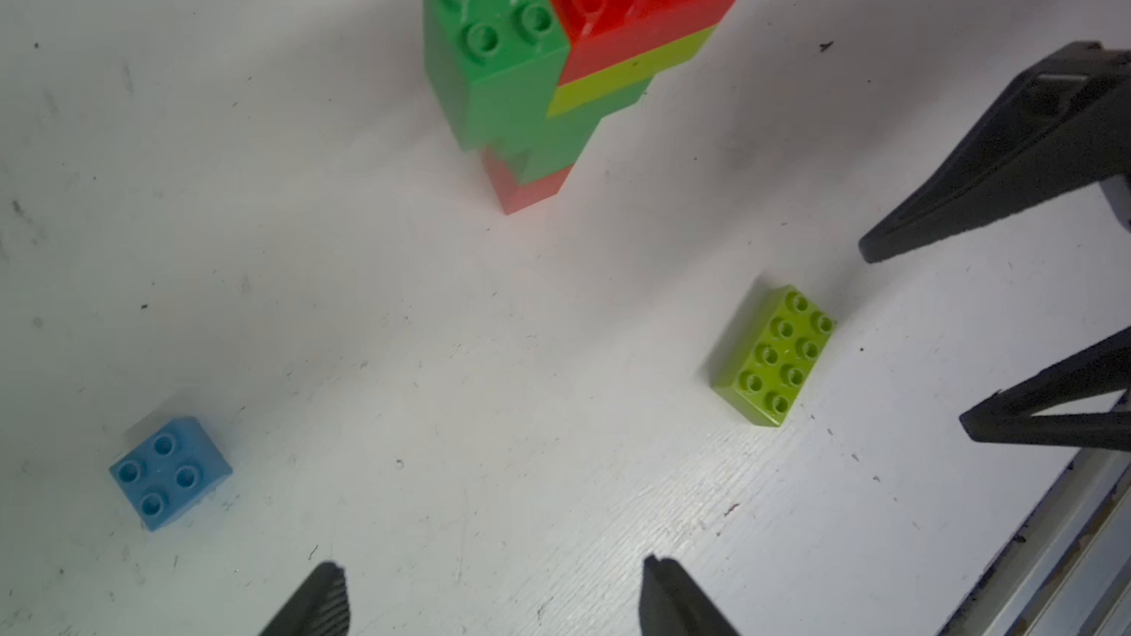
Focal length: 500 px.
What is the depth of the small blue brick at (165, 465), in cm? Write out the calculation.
Actual size ≈ 3.2 cm
Edges: (145, 439), (192, 501)
Apparent size = √((192 − 145)² + (501 − 439)²) = 78 px
Depth = focal length × actual size / apparent size = 500 × 3.2 / 78 = 20.5 cm
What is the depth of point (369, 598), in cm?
23.2
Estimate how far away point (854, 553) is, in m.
0.266
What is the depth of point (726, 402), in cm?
27.1
